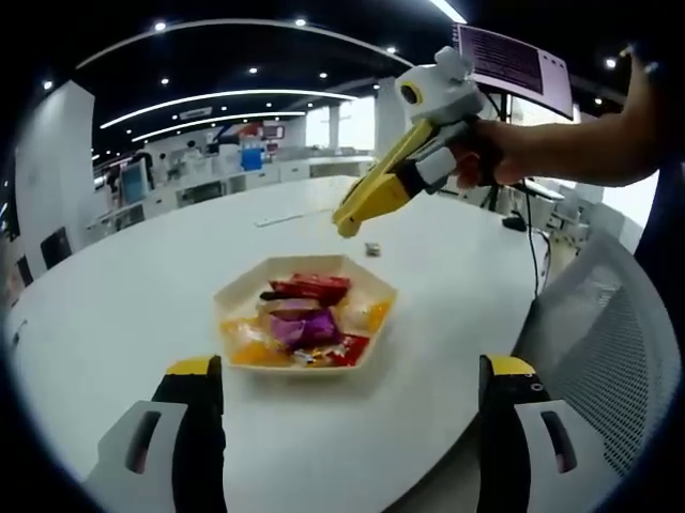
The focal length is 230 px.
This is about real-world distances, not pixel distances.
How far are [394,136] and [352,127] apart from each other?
168.0 cm

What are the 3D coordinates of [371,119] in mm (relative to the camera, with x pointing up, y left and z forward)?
(3323, -519, 4551)

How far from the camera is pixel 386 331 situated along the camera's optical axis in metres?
0.243

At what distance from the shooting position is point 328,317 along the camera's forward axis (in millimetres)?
228

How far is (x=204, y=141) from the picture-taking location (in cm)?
470.1

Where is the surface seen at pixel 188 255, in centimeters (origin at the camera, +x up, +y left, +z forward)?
(1.0, 35.3, 40.5)

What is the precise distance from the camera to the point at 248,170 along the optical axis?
2223 millimetres

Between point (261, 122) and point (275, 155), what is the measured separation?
2.299m

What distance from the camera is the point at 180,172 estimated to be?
12.118ft

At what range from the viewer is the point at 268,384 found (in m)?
0.177

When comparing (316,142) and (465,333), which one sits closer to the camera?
(465,333)

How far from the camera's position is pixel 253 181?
2.190 meters

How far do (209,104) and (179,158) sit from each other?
1.625 m

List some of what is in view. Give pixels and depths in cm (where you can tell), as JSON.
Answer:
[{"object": "cream tray", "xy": [238, 293], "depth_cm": 26.7}, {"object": "grey mesh chair", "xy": [599, 331]}, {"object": "big white worktop", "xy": [118, 310]}]

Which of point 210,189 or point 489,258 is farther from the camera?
point 210,189

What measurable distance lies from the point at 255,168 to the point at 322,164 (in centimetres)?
103.2

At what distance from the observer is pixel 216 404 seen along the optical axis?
0.067 metres

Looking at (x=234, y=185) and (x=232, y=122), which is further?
(x=232, y=122)
